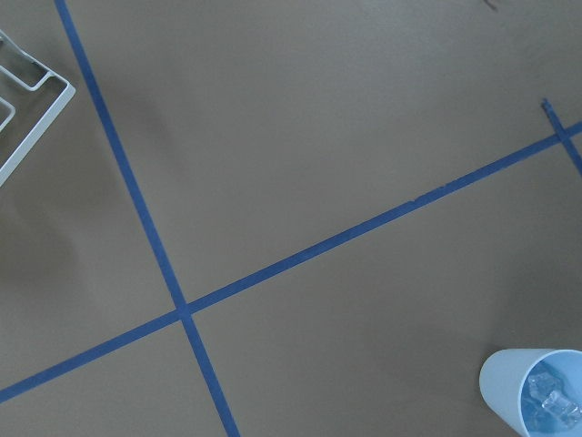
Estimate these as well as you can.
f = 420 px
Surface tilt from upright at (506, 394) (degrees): 7
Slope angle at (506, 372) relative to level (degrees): 84
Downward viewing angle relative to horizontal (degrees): 80
